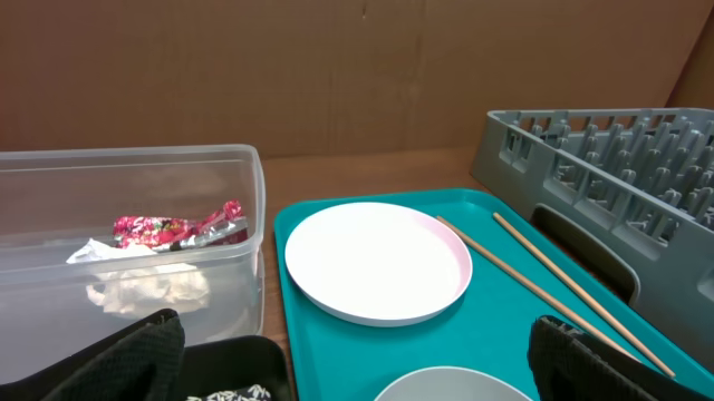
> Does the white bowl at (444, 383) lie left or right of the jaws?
right
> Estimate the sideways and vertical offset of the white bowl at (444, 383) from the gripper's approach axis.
right 5.4 cm / down 12.8 cm
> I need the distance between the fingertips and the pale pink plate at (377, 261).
28.3 cm
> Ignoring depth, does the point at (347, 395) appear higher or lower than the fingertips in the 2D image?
lower
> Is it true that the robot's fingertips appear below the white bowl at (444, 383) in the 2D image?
no
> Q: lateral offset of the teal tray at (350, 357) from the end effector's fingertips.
left 0.5 cm
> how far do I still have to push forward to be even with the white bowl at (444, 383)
8.1 cm
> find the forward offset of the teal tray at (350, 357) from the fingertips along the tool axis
12.9 cm
